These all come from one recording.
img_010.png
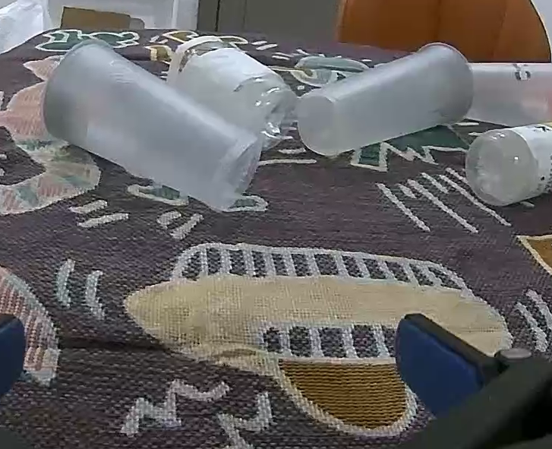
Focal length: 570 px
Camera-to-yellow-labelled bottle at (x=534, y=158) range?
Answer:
418 millimeters
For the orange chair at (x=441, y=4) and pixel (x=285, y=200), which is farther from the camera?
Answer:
the orange chair at (x=441, y=4)
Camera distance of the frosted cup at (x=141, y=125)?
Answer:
375 millimeters
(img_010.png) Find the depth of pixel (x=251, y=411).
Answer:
253 millimeters
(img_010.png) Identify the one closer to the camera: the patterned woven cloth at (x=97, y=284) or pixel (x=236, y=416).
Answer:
pixel (x=236, y=416)
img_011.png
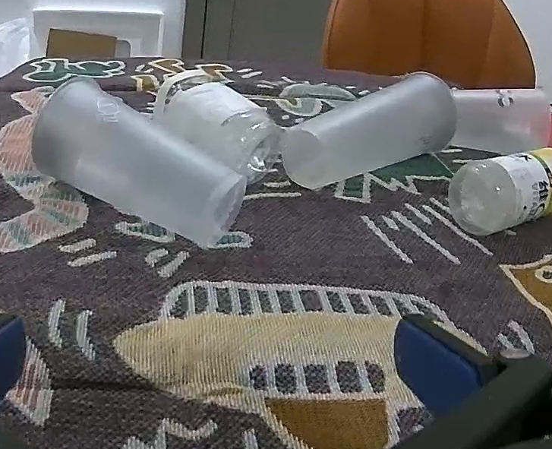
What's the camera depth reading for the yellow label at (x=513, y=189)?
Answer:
432 millimeters
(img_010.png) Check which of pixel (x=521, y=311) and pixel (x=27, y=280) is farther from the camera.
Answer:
pixel (x=521, y=311)
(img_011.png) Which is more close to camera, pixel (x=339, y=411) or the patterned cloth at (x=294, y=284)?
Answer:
pixel (x=339, y=411)
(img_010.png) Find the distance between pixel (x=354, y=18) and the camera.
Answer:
930 millimeters
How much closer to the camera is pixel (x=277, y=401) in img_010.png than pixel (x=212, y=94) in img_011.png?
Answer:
197 millimeters
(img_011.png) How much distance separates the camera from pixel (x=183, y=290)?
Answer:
348 millimeters
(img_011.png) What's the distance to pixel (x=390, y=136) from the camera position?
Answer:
509 millimeters
